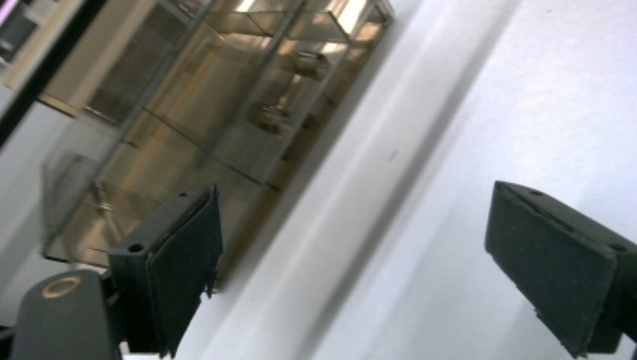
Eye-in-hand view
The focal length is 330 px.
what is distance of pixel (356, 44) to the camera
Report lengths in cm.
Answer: Its depth is about 22.4cm.
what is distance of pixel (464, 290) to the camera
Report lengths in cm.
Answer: Its depth is about 13.9cm.
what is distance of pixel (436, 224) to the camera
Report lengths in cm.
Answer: Its depth is about 15.8cm.
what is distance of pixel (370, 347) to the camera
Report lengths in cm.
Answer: Its depth is about 15.2cm.
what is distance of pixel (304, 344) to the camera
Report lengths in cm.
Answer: Its depth is about 17.2cm.
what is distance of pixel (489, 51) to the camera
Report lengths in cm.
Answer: Its depth is about 18.0cm.
